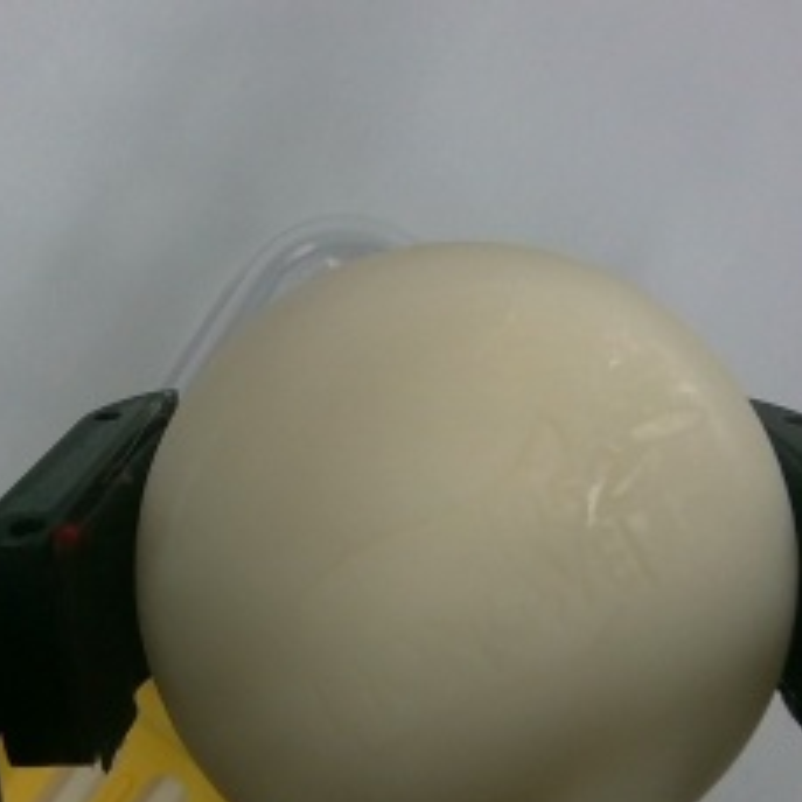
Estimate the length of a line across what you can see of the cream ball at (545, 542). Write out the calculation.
Actual size ≈ 6.4 cm
Endpoints: (141, 542), (793, 542)
Apparent size = 793 - 141 = 652 px
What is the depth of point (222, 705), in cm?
7.3
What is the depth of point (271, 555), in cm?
7.0
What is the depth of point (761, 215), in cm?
16.9
